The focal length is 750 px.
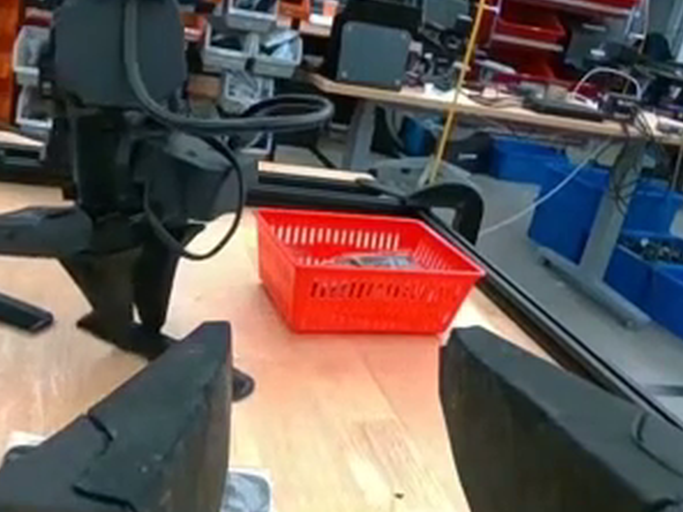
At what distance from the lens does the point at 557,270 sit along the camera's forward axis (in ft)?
11.244

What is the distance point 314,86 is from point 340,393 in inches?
78.84

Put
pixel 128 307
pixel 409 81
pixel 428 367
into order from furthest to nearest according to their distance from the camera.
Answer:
pixel 409 81, pixel 428 367, pixel 128 307

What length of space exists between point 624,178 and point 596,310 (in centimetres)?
54.3

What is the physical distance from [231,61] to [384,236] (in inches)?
68.88

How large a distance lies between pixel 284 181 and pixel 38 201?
0.276 meters

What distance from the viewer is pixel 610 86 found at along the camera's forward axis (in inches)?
124.68

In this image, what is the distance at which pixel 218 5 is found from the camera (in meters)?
2.222

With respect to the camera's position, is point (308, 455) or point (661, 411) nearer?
point (308, 455)

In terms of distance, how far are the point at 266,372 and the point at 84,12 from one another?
24.0 cm

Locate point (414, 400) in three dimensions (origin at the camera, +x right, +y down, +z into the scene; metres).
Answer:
(0.044, 0.090, 0.479)

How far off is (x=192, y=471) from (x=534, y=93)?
3081 mm

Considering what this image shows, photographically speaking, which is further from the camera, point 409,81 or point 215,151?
point 409,81

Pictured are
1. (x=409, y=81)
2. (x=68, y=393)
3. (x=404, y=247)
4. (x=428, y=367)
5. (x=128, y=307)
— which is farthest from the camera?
(x=409, y=81)

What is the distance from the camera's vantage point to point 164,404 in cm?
7.6

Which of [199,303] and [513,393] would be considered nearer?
[513,393]

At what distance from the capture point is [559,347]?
0.584 m

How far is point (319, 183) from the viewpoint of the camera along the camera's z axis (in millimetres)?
843

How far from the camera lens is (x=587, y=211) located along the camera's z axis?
3.429 meters

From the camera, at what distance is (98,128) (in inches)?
16.10

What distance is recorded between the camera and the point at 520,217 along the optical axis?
390.6cm

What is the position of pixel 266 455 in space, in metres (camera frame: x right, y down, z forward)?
(-0.040, 0.103, 0.390)

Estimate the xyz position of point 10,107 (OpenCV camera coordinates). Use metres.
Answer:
(-1.141, -0.512, 2.441)
